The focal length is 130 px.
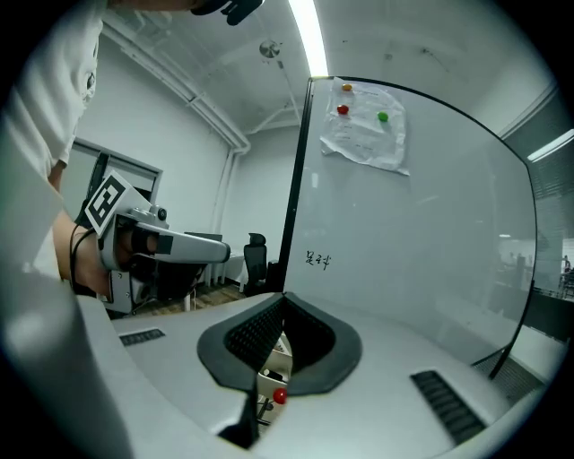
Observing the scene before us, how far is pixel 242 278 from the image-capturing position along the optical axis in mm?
2480

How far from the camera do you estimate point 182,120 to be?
141.6cm

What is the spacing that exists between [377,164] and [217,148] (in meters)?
2.829

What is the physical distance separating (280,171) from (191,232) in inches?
73.84

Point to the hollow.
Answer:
(280, 394)

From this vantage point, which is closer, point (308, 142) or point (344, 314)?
point (344, 314)

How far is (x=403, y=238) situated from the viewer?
22.4 cm

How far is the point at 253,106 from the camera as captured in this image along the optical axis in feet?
6.939

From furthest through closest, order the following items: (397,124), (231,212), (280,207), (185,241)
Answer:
(231,212) → (280,207) → (397,124) → (185,241)

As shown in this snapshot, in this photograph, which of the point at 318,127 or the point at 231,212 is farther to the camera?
the point at 231,212

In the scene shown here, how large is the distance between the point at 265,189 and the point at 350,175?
2331mm

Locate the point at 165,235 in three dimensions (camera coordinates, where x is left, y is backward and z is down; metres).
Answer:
(0.123, -0.109, 0.007)

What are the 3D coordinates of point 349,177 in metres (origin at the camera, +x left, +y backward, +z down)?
(-0.128, -0.258, -0.105)

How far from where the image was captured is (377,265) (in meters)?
0.235

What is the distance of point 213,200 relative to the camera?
238.8 cm

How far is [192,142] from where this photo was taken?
5.603ft

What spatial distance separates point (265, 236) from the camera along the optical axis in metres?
2.373

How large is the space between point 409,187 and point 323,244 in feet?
0.739
